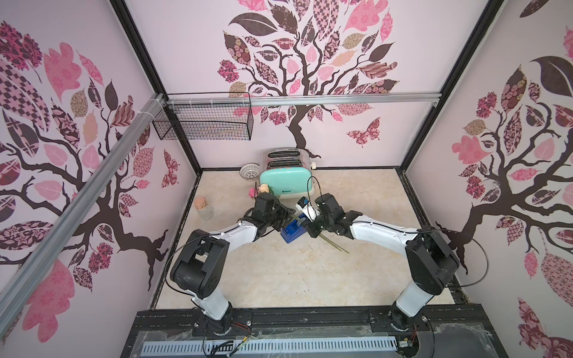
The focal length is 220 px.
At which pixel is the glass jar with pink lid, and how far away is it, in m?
(205, 212), 0.984 m
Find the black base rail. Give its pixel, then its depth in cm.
(459, 331), 73.7 cm
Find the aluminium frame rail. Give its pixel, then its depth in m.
(77, 223), 0.530 m
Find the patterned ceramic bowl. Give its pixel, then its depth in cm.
(250, 171), 118.9 cm
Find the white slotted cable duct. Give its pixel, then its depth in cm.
(378, 343), 72.0 cm
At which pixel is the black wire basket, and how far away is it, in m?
(172, 122), 0.980 m
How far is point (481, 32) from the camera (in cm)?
74.9
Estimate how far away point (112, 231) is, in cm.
68.2
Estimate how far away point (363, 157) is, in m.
1.232
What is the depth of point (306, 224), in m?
0.779
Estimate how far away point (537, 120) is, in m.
0.594
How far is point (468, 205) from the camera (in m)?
0.829
